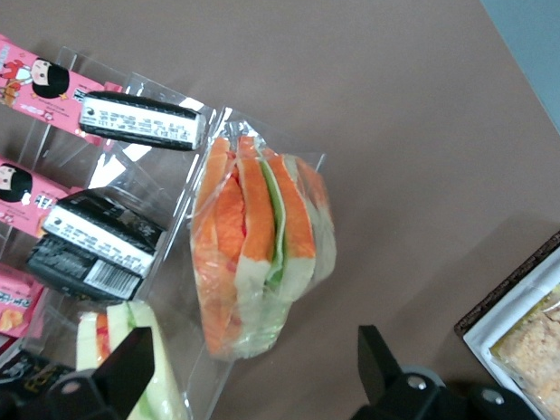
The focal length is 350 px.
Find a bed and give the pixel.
Not in this picture.

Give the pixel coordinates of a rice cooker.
Not in the image.

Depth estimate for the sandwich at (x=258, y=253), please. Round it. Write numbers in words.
Five inches.

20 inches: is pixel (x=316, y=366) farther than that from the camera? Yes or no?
No.

